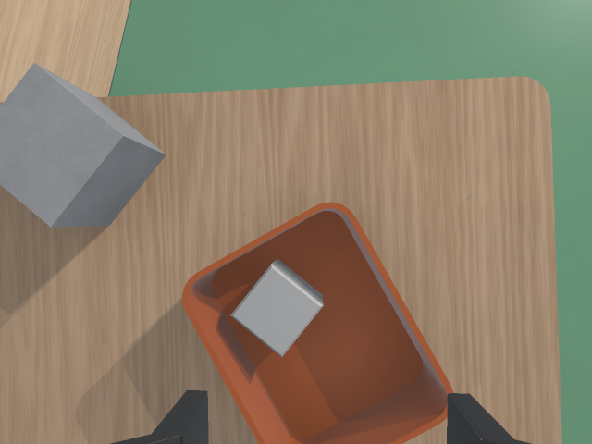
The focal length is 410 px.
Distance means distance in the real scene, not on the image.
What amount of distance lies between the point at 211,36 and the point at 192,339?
0.188 metres

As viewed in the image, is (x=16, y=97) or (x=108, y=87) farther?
(x=108, y=87)

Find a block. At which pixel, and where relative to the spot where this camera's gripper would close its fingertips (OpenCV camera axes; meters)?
(278,307), offset (-0.019, -0.021, 0.079)

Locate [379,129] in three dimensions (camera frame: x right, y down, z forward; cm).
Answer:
(5.1, -5.6, 24.8)

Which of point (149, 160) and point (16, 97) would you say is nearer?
point (16, 97)

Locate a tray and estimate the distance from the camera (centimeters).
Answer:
(339, 352), 24.7 centimeters

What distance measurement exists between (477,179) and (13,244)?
11.46 inches

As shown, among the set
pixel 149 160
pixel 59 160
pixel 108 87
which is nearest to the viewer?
pixel 59 160

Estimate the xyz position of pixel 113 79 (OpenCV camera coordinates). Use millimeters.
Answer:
(-115, -90, 256)

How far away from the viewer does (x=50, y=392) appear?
0.258 m

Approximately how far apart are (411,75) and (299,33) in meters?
0.073

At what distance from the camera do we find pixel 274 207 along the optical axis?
0.251m

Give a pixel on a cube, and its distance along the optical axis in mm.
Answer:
(69, 153), 199 mm

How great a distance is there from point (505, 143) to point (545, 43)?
64 mm

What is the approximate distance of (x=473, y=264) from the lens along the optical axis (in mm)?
246

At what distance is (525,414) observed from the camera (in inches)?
9.63

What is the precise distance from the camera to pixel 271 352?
0.249 m

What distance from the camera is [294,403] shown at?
24.8cm

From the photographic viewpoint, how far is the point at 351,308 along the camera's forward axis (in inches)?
9.69

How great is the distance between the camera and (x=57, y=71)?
709 mm
